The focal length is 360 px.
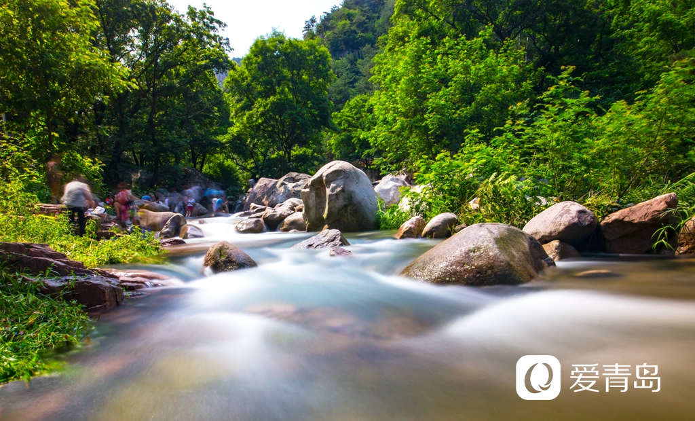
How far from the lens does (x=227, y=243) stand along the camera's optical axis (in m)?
6.46

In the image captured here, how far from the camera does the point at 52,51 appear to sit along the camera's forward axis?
35.0 ft

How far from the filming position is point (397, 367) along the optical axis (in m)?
2.60

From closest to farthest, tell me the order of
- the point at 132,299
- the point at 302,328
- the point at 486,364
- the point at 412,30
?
the point at 486,364 < the point at 302,328 < the point at 132,299 < the point at 412,30

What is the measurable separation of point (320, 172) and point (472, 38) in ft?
52.8

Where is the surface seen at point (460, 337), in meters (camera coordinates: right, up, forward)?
(0.98, -1.10, 3.13)

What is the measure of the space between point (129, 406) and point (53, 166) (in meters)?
11.5

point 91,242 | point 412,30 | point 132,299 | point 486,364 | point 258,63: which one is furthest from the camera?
point 258,63

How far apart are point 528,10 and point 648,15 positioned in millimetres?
5678

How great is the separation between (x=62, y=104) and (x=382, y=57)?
19.2 meters

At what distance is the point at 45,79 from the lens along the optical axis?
35.2 ft

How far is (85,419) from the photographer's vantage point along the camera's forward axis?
208 centimetres

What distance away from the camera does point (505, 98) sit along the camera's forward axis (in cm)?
1510

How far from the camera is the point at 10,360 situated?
252cm

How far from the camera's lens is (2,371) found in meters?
2.46

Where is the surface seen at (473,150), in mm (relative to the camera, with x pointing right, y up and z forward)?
(3348, 1597, 9633)

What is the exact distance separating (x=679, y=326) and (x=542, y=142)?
5.29 m

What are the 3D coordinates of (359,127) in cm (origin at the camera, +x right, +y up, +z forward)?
(102, 717, 3125)

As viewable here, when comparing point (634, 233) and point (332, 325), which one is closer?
point (332, 325)

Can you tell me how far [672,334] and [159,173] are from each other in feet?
84.6

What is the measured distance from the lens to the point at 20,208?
6.61m

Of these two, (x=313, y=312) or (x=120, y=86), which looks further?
(x=120, y=86)

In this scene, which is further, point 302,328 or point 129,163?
point 129,163
